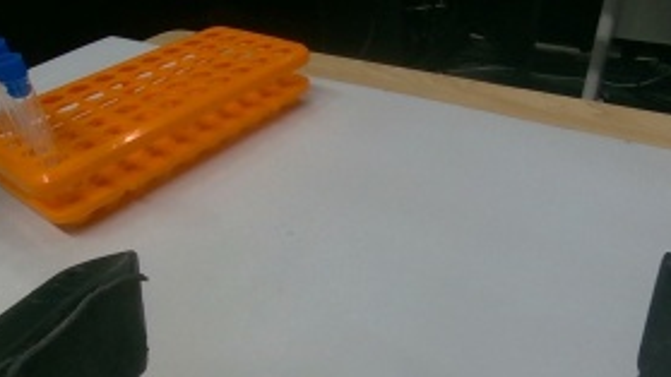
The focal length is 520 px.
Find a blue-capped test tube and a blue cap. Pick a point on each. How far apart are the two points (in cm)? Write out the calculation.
Blue-capped test tube: at (25, 118), depth ≈ 29.5 cm
Blue cap: at (8, 68), depth ≈ 27.4 cm
Difference in the image plane ≈ 2.2 cm
Depth difference = 29.5 − 27.4 = 2.1 cm
Distance = √(difference in the image plane² + depth difference²) = √(2.2² + 2.1²) = 3.0 cm
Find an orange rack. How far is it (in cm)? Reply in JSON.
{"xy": [152, 111], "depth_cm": 36.1}
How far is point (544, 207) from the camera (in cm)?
32.1
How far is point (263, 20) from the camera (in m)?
1.64
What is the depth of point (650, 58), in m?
1.83
